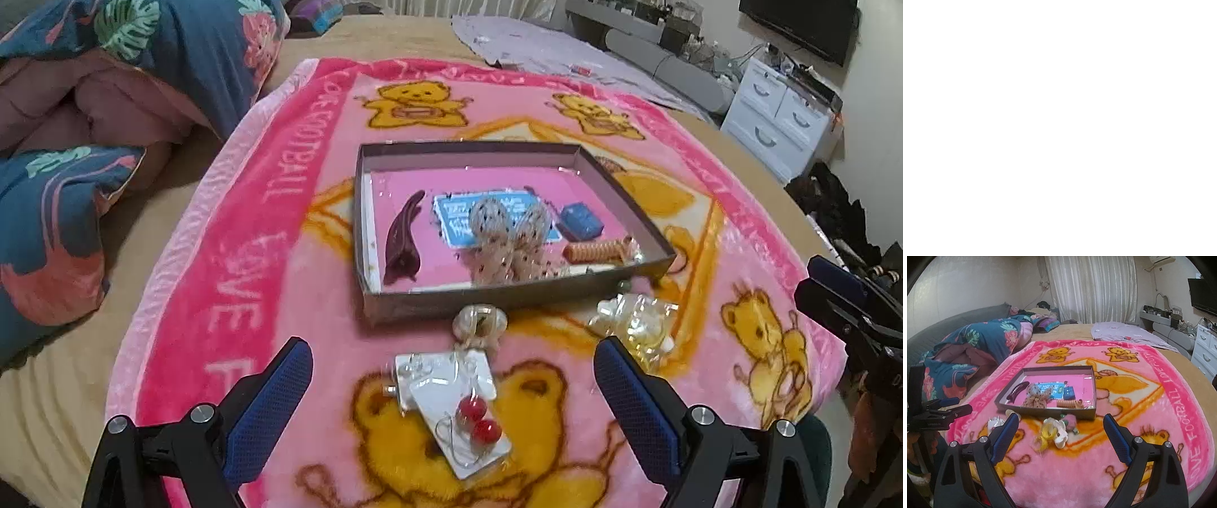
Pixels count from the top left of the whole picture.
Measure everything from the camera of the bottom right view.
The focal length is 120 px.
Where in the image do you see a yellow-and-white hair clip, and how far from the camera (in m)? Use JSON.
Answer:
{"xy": [1052, 431], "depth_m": 0.233}

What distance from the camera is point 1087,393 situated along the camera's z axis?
36.9cm

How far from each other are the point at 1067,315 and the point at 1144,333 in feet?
6.52

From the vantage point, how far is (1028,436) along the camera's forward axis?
26.2 cm

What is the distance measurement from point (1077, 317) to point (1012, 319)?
2.12 m

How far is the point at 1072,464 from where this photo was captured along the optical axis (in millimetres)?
195

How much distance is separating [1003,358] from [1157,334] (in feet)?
7.99

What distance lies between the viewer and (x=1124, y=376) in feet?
1.37

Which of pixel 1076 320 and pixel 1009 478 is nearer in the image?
pixel 1009 478

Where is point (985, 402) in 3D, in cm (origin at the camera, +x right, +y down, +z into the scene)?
(-29.3, 7.3, 39.5)

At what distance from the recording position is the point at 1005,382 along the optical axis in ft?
1.65

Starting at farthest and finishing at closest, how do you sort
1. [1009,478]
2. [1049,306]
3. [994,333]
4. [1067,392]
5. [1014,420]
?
[1049,306] > [994,333] > [1067,392] > [1009,478] > [1014,420]

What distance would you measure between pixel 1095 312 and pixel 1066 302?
716 mm

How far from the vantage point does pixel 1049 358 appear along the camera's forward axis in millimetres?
634

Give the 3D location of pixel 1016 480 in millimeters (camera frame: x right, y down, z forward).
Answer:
(-91, 199, 172)

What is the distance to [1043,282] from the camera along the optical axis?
2.03 meters

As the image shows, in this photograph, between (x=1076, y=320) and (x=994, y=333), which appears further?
(x=1076, y=320)

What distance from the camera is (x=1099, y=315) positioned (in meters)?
2.31
